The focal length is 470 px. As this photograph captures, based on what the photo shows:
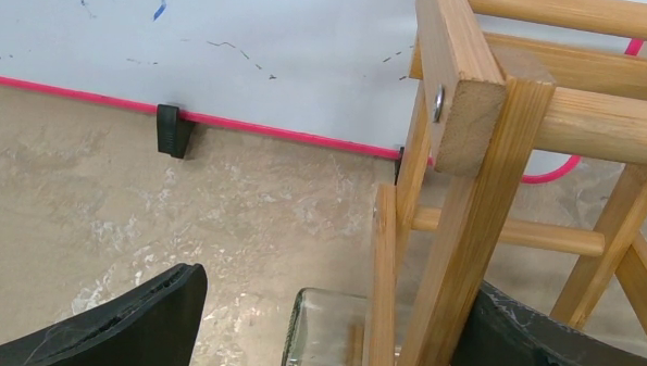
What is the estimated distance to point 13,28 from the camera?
0.944ft

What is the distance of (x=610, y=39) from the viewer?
0.22 meters

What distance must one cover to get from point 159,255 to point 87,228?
5.2 cm

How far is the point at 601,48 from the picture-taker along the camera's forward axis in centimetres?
22.6

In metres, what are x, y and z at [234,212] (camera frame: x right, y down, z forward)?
(-0.059, 0.020, 0.316)

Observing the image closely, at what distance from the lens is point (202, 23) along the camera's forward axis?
0.861ft

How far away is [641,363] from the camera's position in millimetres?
68

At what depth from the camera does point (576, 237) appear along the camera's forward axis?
218mm

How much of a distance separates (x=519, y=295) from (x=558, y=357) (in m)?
0.25

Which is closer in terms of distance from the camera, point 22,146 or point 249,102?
point 249,102

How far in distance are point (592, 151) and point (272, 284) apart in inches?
9.71

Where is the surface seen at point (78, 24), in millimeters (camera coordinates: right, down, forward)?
(-142, -92, 278)

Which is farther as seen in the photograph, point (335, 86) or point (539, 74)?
point (335, 86)

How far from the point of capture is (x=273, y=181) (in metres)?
0.32

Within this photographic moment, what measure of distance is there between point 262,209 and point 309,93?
0.286 ft

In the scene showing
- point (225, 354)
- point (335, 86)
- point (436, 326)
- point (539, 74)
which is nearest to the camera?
point (539, 74)

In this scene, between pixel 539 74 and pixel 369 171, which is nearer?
pixel 539 74

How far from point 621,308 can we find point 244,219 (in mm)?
258

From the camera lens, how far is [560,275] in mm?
303

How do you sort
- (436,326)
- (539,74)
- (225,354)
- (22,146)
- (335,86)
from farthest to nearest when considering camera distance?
1. (22,146)
2. (225,354)
3. (335,86)
4. (436,326)
5. (539,74)

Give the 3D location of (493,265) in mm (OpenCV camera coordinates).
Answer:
(113, 55, 305)

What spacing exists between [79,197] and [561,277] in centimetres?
32.8

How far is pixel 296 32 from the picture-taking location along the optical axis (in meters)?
0.25
